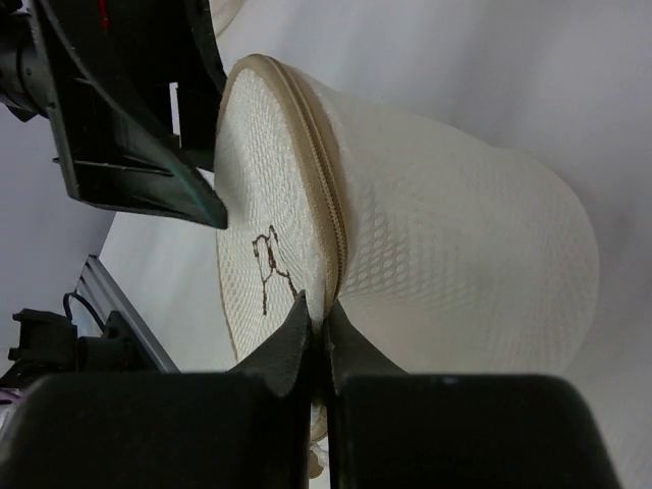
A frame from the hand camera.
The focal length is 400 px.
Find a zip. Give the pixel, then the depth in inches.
(328, 203), 4.2 inches
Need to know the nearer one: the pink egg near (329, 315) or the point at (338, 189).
no pink egg in view
